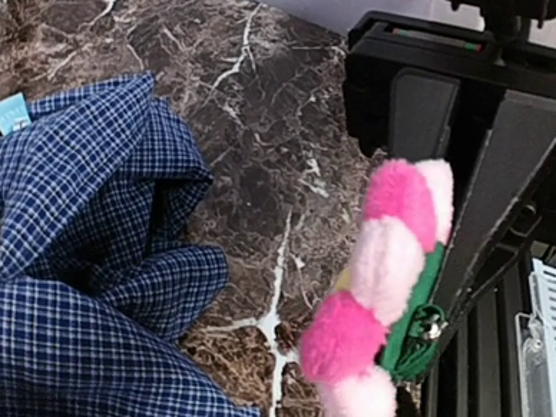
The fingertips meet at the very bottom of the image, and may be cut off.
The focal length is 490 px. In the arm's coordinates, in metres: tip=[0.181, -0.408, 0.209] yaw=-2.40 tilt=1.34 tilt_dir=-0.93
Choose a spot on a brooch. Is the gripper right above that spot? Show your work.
Brooch: at (379, 297)
Going straight down, the gripper lands at: (362, 411)
Offset right in the picture ≈ -0.010 m, ignoring height (the point only appears right of the landing spot because of the viewpoint)
Offset up in the picture ≈ 0.007 m
Picture right, in the arm's axes = (cos(yaw), sin(yaw)) = (cos(-2.40), sin(-2.40)) = (-0.737, -0.675)
Picture up, in the arm's axes = (-sin(yaw), cos(yaw)) = (0.675, -0.737)
Move = offset right × picture right + offset up × picture up = -0.010 × (-0.737, -0.675) + 0.007 × (0.675, -0.737) = (0.012, 0.002) m
Target = tip + move = (0.181, -0.408) + (0.012, 0.002) = (0.193, -0.406) m
Length of the move = √(0.012² + 0.002²) = 0.012 m
Lined up (within 0.02 m)? 0.012 < 0.02, so yes
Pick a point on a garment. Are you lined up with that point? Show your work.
Garment: at (29, 283)
Going straight down, the gripper lands at: (362, 411)
Offset right in the picture ≈ -0.109 m
Offset up in the picture ≈ 0.059 m
Picture right, in the arm's axes = (cos(yaw), sin(yaw)) = (cos(-2.40), sin(-2.40)) = (-0.737, -0.675)
Picture up, in the arm's axes = (-sin(yaw), cos(yaw)) = (0.675, -0.737)
Move = offset right × picture right + offset up × picture up = -0.109 × (-0.737, -0.675) + 0.059 × (0.675, -0.737) = (0.120, 0.030) m
Target = tip + move = (0.181, -0.408) + (0.120, 0.030) = (0.301, -0.378) m
Length of the move = √(0.120² + 0.030²) = 0.124 m
Lined up (within 0.02 m)? 0.124 ≥ 0.02, so no
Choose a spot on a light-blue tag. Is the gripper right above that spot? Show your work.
Light-blue tag: at (10, 112)
Going straight down, the gripper lands at: (362, 411)
Offset right in the picture ≈ -0.167 m
Offset up in the picture ≈ 0.151 m
Picture right, in the arm's axes = (cos(yaw), sin(yaw)) = (cos(-2.40), sin(-2.40)) = (-0.737, -0.675)
Picture up, in the arm's axes = (-sin(yaw), cos(yaw)) = (0.675, -0.737)
Move = offset right × picture right + offset up × picture up = -0.167 × (-0.737, -0.675) + 0.151 × (0.675, -0.737) = (0.225, 0.001) m
Target = tip + move = (0.181, -0.408) + (0.225, 0.001) = (0.406, -0.407) m
Length of the move = √(0.225² + 0.001²) = 0.225 m
Lined up (within 0.02 m)? 0.225 ≥ 0.02, so no
